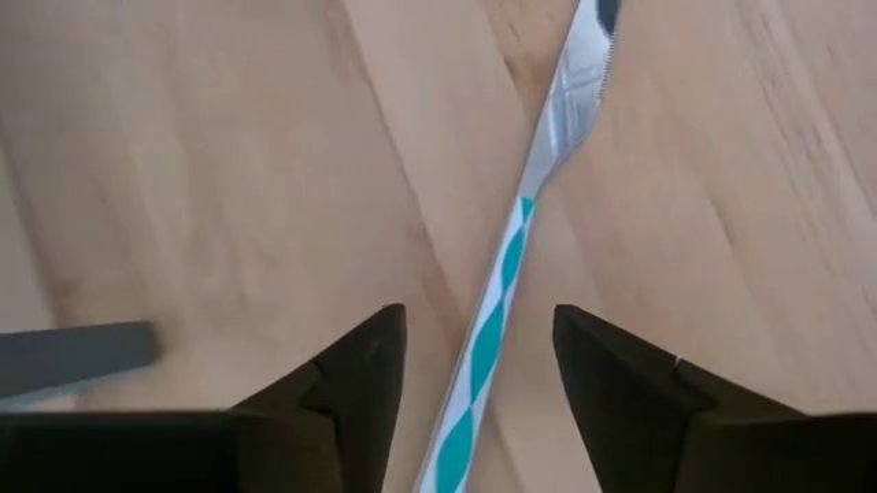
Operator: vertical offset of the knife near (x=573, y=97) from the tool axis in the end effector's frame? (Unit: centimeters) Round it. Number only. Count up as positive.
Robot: 5
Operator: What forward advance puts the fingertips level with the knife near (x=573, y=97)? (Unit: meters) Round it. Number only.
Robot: 0.07
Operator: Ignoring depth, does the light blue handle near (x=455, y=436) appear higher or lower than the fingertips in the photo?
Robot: Lower.
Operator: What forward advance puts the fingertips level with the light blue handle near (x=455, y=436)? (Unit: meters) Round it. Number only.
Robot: 0.02
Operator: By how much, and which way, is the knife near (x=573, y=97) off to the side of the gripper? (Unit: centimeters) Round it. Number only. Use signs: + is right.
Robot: 4
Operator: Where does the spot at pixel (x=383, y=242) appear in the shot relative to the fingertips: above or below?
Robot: Above.
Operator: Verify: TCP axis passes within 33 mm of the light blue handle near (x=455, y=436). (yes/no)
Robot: No.
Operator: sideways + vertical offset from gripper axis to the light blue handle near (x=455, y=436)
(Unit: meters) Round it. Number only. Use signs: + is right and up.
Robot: [-0.01, -0.05]
